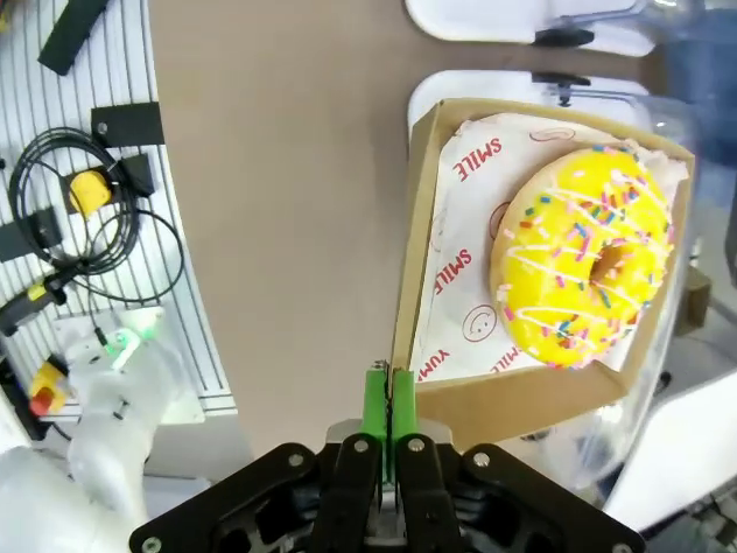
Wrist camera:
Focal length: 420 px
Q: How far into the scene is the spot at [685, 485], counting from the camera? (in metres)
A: ~0.843 m.
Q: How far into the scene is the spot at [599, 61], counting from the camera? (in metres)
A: ~0.381 m.
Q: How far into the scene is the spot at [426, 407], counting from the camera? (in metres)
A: ~0.193 m.
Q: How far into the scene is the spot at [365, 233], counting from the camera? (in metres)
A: ~0.445 m.
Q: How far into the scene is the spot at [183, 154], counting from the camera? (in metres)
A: ~0.388 m.
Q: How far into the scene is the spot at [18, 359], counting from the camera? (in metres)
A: ~0.588 m.
